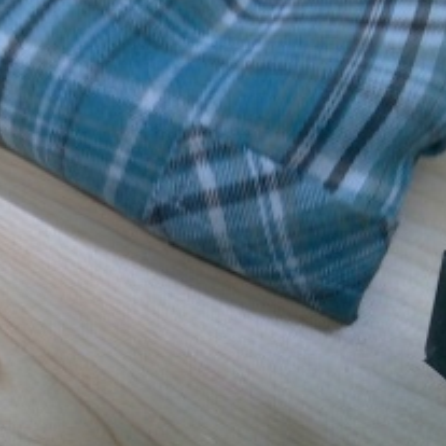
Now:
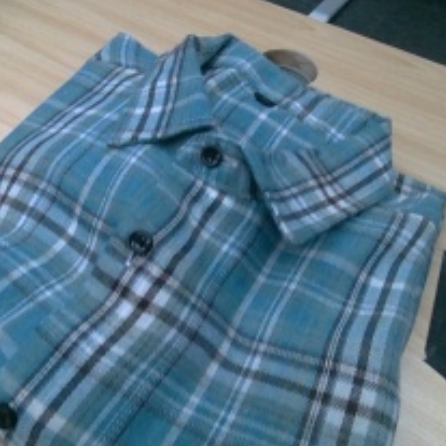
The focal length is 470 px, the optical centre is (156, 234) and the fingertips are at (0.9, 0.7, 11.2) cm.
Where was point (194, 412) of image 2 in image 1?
[207, 48]
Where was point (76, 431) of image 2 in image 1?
[52, 59]
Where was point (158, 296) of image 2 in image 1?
out of view
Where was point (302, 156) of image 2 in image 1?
out of view
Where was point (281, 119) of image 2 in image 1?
out of view
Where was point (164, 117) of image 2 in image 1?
out of view
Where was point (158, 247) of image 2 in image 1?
out of view
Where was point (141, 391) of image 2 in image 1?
[135, 18]
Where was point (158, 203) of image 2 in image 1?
out of view
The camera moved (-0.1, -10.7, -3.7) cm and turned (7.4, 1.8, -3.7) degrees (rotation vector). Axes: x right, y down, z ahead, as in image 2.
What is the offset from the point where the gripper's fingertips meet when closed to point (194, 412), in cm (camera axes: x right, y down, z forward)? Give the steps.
In image 1: (207, 48)
Lens distortion: small
With the camera's turn undone = (207, 48) rotated by (-7.4, -1.8, 3.7) degrees = (200, 119)
Parallax in y = 119 − 412 = -293 px
Pixels from centre = 119 − 234 = -115 px
Depth = (focal length × move down − pixels from centre × move ahead) ÷ parallax = (470 × (-10.7) − (-115) × (-3.7)) ÷ (-293) = (-5029 − 425.5) ÷ (-293) = -5454.5 ÷ (-293) = 18.6 cm
Right of the camera = (x − centre x) × depth ÷ focal length = (194 − 156) × 18.6 ÷ 470 = 1.5 cm
Down from the camera = (y − centre y) × depth ÷ focal length = (412 − 234) × 18.6 ÷ 470 = 7.0 cm
From the fingertips = (right, down, depth) − fingertips = (1.5, 7.0, 18.6) − (0.9, 0.7, 11.2) = (0.6, 6.3, 7.4) cm
If I closed now, would that point be between the fingertips? no
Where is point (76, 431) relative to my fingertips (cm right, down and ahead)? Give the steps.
In image 1: (52, 59)
Lens distortion: small
With the camera's turn undone = (52, 59) rotated by (-7.4, -1.8, 3.7) degrees = (50, 118)
Parallax in y = 118 − 431 = -313 px
Pixels from centre = 118 − 234 = -116 px
Depth = (focal length × move down − pixels from centre × move ahead) ÷ parallax = (470 × (-10.7) − (-116) × (-3.7)) ÷ (-313) = (-5029 − 429.2) ÷ (-313) = -5458.2 ÷ (-313) = 17.4 cm
Right of the camera = (x − centre x) × depth ÷ focal length = (76 − 156) × 17.4 ÷ 470 = -3.0 cm
Down from the camera = (y − centre y) × depth ÷ focal length = (431 − 234) × 17.4 ÷ 470 = 7.3 cm
From the fingertips = (right, down, depth) − fingertips = (-3.0, 7.3, 17.4) − (0.9, 0.7, 11.2) = (-3.9, 6.6, 6.2) cm
If I closed now, would that point be between the fingertips? no
